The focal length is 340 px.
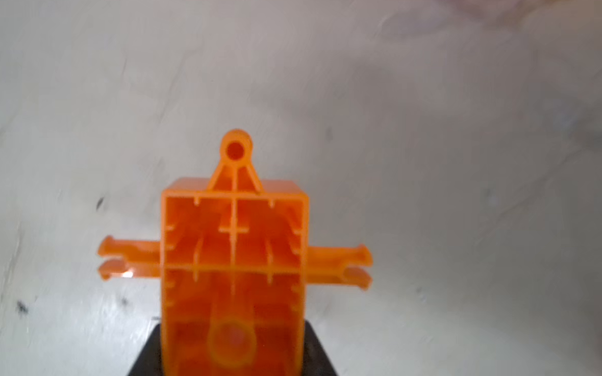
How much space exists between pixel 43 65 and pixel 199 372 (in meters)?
0.170

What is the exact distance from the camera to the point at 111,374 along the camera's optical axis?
6.50 inches

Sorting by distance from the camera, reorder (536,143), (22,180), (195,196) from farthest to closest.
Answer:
(536,143), (22,180), (195,196)

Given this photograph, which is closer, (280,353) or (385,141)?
(280,353)

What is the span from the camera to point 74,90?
0.521ft

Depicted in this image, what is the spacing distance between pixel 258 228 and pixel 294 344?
0.084 ft

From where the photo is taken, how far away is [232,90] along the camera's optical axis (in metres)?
0.170

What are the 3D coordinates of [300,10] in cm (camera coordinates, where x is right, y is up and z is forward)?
(-0.1, 8.5, 17.4)

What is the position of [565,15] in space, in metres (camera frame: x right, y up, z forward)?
(0.124, 0.079, 0.191)

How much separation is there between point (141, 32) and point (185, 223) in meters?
0.129

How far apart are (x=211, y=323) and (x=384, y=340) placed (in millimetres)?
126

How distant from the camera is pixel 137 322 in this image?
6.55 inches

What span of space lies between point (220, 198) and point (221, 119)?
0.097m

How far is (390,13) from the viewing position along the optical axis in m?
0.180

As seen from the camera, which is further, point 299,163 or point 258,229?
point 299,163

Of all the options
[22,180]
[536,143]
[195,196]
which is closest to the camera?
[195,196]

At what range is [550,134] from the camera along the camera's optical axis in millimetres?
191

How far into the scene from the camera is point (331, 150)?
0.178m

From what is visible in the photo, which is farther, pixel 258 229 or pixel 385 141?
pixel 385 141

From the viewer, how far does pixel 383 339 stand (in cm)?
18.3

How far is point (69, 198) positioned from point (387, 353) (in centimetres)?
17.4

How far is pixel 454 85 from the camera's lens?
18.5cm

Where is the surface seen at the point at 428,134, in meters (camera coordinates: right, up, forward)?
(0.060, 0.025, 0.184)
